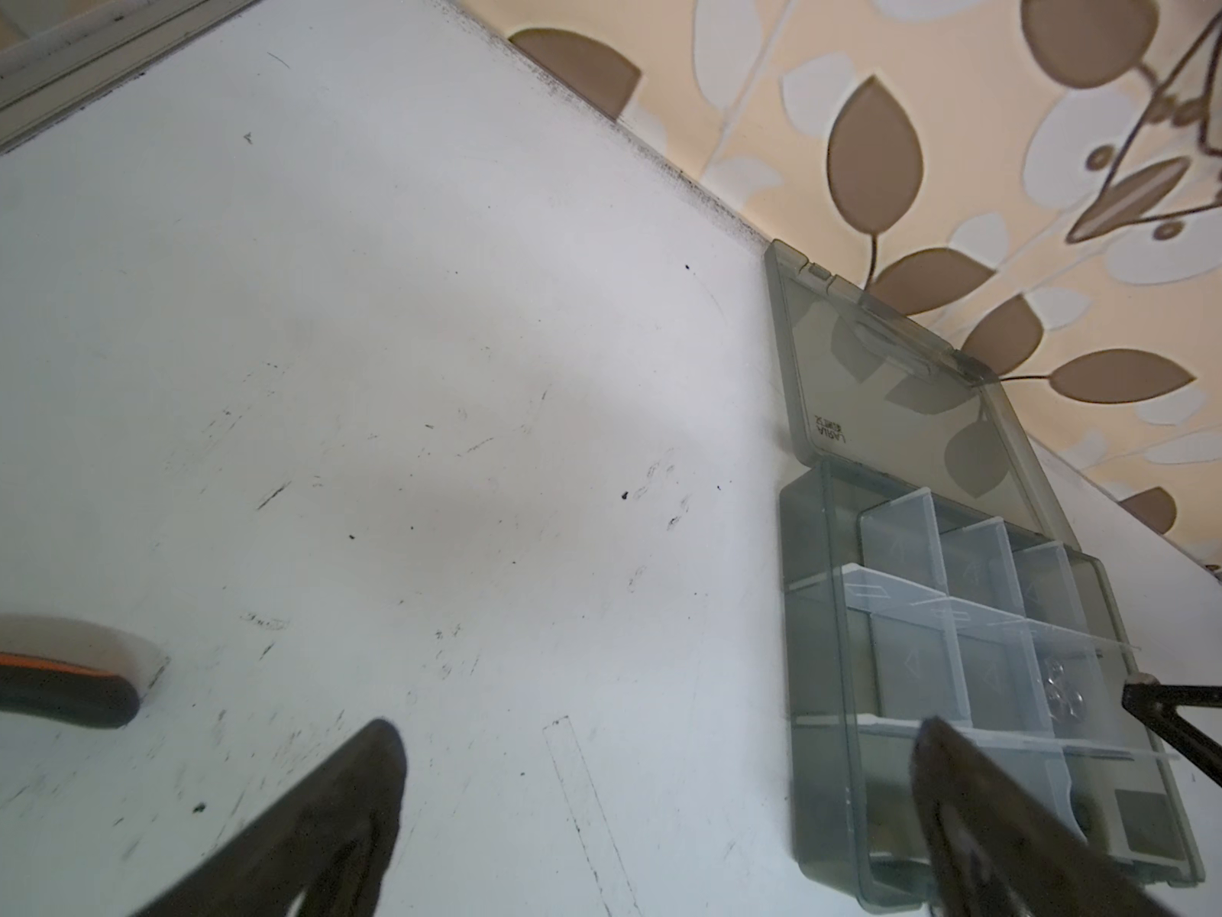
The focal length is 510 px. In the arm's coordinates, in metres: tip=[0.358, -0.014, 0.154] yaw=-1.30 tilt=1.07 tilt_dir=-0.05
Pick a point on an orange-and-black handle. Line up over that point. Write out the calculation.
Orange-and-black handle: pixel (105, 698)
Where the gripper would land: (481, 758)
Offset right in the picture ≈ -0.114 m
Offset up in the picture ≈ 0.014 m
Picture right, in the arm's axes = (cos(yaw), sin(yaw)) = (cos(-1.30), sin(-1.30)) = (0.267, -0.964)
Picture up, in the arm's axes = (-sin(yaw), cos(yaw)) = (0.964, 0.267)
Move = offset right · picture right + offset up · picture up = -0.114 · (0.267, -0.964) + 0.014 · (0.964, 0.267) = (-0.017, 0.114) m
Goal = tip + move = (0.358, -0.014) + (-0.017, 0.114) = (0.341, 0.100) m
Distance to move = √((-0.017)² + 0.114²) = 0.115 m
Lined up already (within 0.02 m)? 0.115 ≥ 0.02, so no
